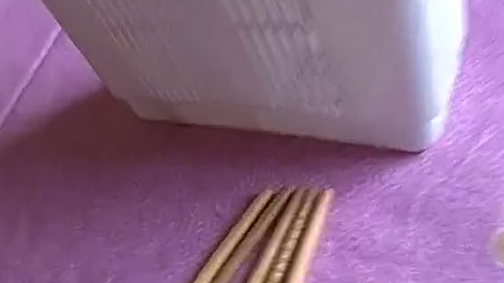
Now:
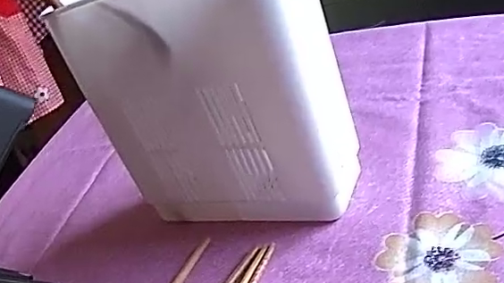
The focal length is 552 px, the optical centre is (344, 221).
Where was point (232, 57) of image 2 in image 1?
out of view
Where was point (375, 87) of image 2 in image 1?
out of view
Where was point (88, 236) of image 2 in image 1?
[36, 135]
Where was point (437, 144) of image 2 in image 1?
out of view
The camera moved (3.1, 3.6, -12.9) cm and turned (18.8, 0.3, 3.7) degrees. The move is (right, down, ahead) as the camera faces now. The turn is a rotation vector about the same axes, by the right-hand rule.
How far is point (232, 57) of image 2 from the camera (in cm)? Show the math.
Same point in image 1: out of view, so can't triangulate
Depth by eye ≈ 24.3 cm
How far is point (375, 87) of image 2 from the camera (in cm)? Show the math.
Same point in image 1: out of view, so can't triangulate
Depth by eye ≈ 41.6 cm
